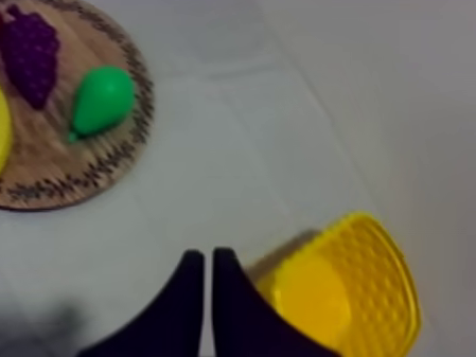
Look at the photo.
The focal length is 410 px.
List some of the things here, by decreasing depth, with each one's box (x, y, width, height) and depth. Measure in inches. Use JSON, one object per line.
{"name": "green toy pear", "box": [69, 66, 66, 76], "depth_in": 15.2}
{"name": "purple toy grapes", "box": [1, 5, 58, 104], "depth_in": 14.8}

